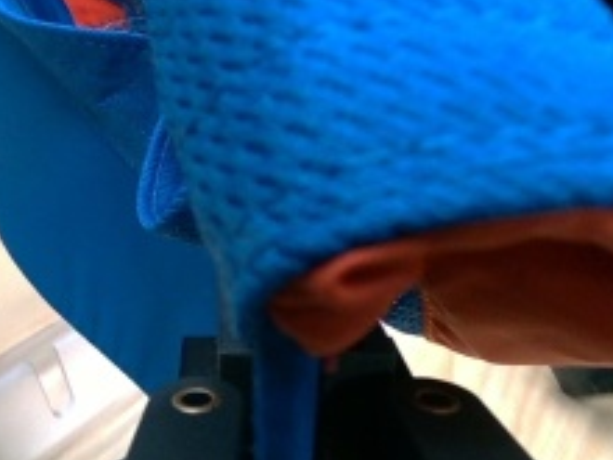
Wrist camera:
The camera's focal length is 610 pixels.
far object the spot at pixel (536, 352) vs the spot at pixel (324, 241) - the spot at pixel (536, 352)
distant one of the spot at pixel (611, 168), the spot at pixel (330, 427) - the spot at pixel (330, 427)
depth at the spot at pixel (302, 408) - 2.5 in
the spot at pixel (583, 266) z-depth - 2.8 in
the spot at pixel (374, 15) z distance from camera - 2.2 in
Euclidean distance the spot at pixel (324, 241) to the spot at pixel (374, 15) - 0.8 in
